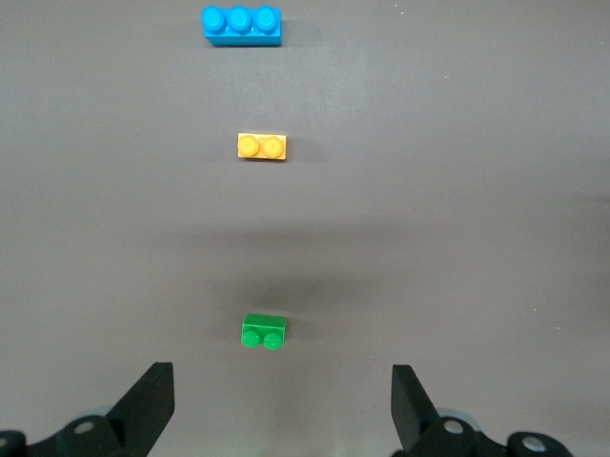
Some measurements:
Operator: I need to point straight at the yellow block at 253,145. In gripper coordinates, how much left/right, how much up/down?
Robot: Left by 0.061 metres, up by 0.147 metres.
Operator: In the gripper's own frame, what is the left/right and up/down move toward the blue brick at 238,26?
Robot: Left by 0.073 metres, up by 0.285 metres.
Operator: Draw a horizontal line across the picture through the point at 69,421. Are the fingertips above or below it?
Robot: Above.
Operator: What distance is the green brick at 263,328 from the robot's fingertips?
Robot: Roughly 0.386 metres.
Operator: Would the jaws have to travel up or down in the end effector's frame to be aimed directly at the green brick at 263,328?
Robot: Down.
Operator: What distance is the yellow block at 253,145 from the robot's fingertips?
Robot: Roughly 0.363 metres.
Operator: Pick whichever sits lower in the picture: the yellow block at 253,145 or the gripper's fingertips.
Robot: The gripper's fingertips.
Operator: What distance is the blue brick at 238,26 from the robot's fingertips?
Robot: Roughly 0.421 metres.
